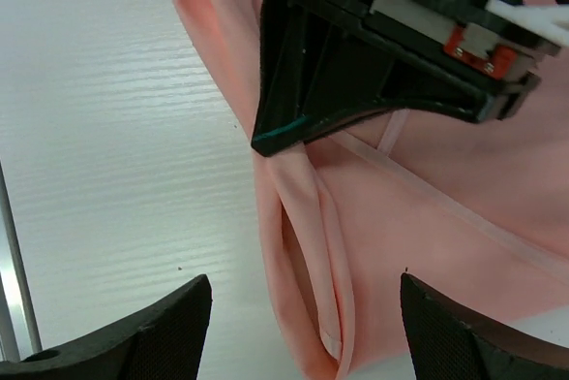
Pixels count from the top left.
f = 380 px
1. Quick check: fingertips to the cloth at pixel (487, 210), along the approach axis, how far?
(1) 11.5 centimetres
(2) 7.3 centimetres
2
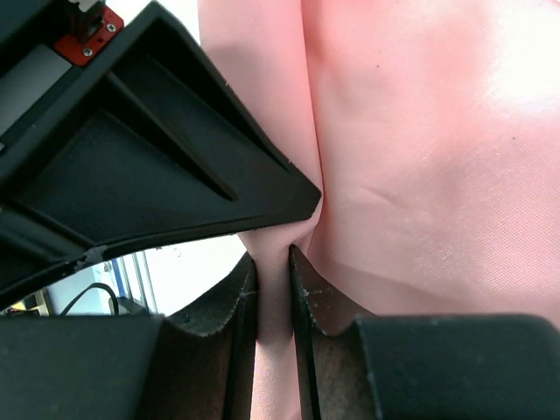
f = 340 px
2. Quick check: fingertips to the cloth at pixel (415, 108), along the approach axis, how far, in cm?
1.0 centimetres
